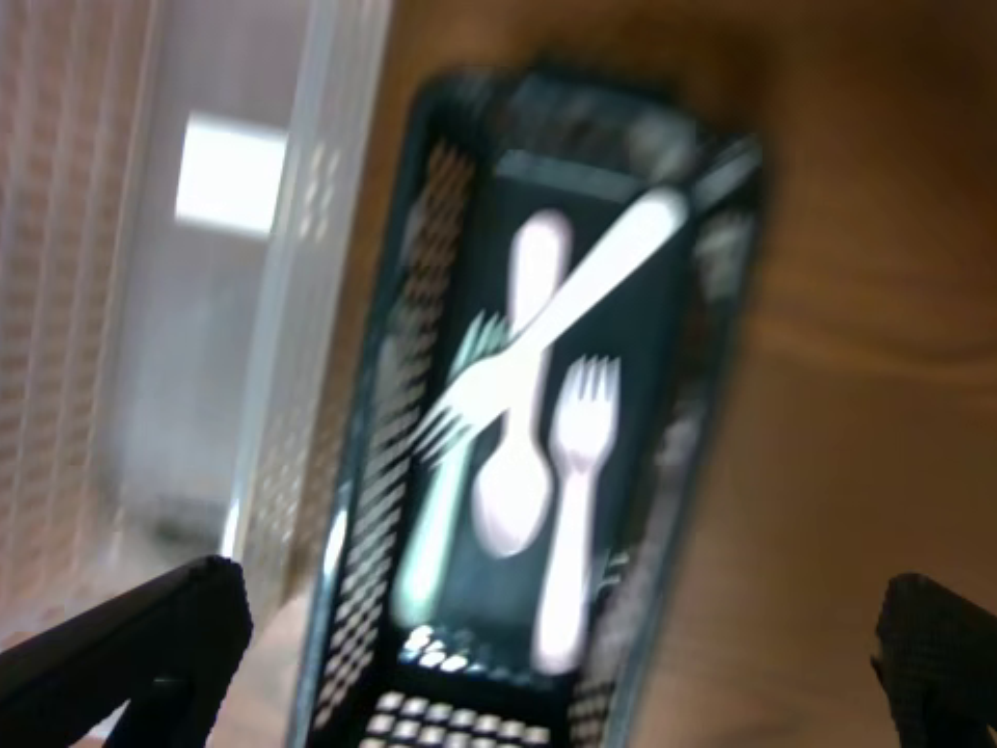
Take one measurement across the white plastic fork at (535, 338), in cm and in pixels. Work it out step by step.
Actual span ≈ 17.2 cm
Opposite edges: (419, 455), (681, 193)
Span in the image = √((681 − 419)² + (455 − 193)²) = 371 px
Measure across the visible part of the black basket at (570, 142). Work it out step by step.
Actual span ≈ 13.0 cm
Opposite edges: (355, 394), (697, 463)
Span in the image = √((697 − 355)² + (463 − 394)²) = 349 px
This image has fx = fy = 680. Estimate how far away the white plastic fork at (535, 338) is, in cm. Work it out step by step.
Distance = focal length × actual span / span in the image = 680 × 17.2 / 371 = 31.5 cm
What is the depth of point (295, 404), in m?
0.329
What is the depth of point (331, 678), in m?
0.266
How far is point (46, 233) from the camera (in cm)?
26.4
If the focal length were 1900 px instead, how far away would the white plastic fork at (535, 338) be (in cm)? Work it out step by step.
Distance = focal length × actual span / span in the image = 1900 × 17.2 / 371 = 88.1 cm
